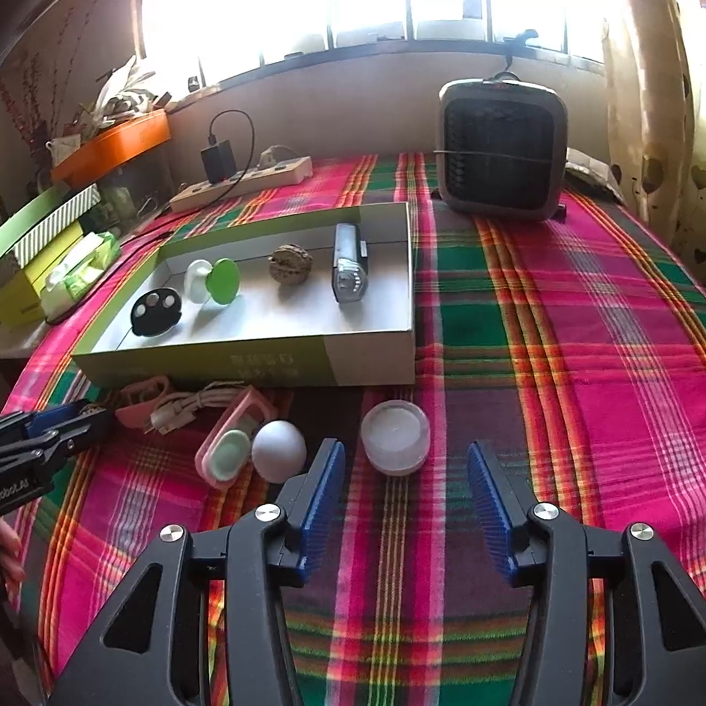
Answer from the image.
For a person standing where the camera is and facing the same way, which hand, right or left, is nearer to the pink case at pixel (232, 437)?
left
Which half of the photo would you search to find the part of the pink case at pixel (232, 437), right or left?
left
